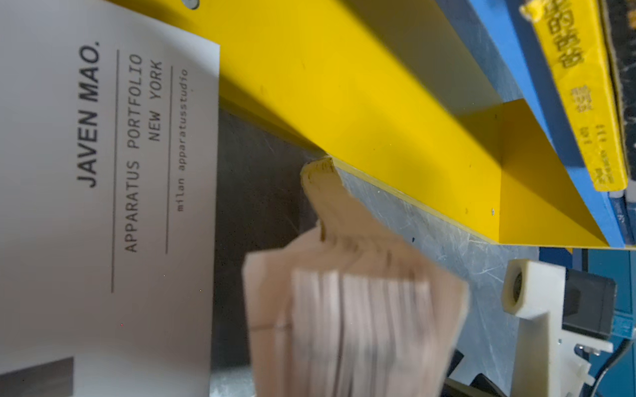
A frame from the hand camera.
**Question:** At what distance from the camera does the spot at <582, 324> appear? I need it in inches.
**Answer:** The depth is 7in.

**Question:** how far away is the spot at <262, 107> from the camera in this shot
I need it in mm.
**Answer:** About 190mm.

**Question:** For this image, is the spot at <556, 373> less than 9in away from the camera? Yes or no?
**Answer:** Yes

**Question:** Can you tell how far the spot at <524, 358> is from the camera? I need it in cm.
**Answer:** The camera is 18cm from the spot at <524, 358>.

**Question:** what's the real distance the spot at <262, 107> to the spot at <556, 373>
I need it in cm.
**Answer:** It comes to 20cm.

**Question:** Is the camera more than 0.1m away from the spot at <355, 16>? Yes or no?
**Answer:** Yes

